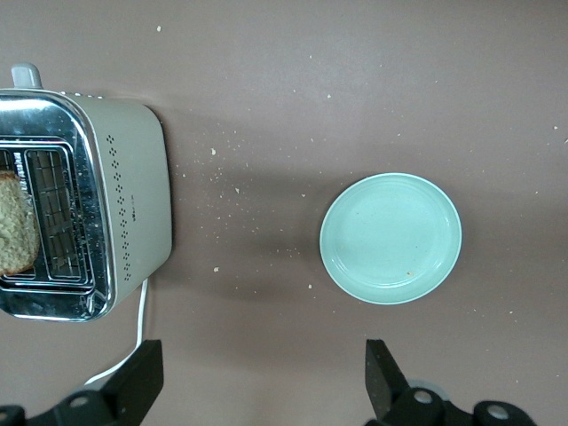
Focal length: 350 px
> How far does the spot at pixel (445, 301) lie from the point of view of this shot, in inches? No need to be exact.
21 in
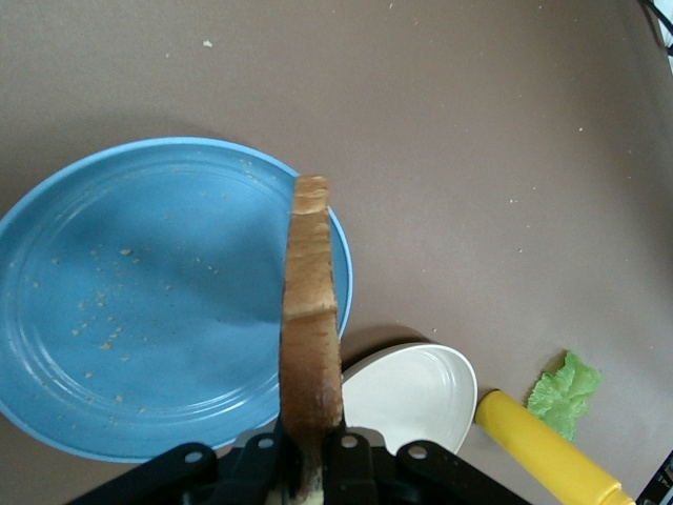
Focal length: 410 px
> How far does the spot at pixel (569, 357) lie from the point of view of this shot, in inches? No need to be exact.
20 in
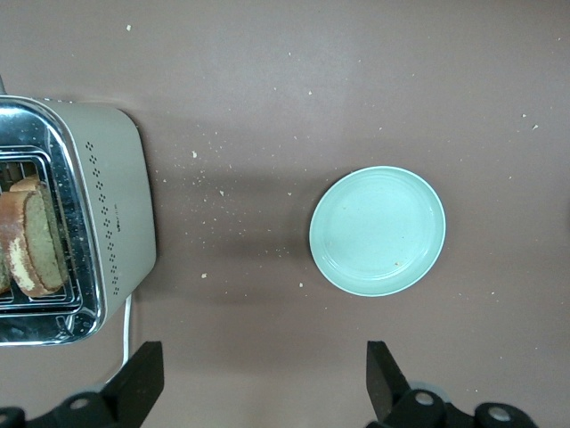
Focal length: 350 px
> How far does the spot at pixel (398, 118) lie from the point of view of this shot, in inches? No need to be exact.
19 in
